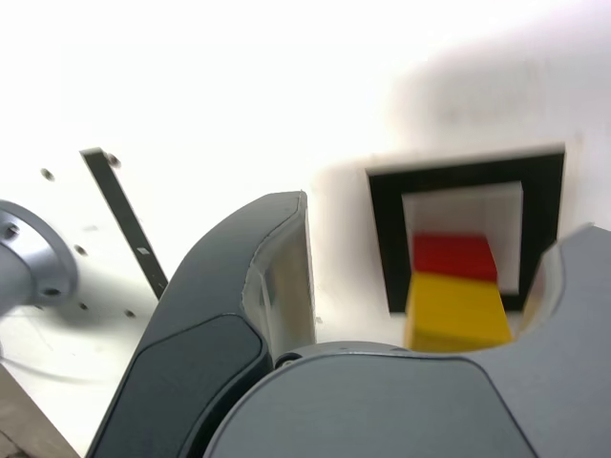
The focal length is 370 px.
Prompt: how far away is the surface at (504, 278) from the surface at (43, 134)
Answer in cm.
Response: 31.7

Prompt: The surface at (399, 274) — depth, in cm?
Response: 24.0

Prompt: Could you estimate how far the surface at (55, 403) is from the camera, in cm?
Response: 46.6

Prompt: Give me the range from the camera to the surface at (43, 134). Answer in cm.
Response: 25.5

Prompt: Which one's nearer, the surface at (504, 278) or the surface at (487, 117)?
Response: surface at (487, 117)

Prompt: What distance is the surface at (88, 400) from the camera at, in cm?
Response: 43.9

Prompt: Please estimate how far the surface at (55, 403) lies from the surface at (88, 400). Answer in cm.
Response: 6.6

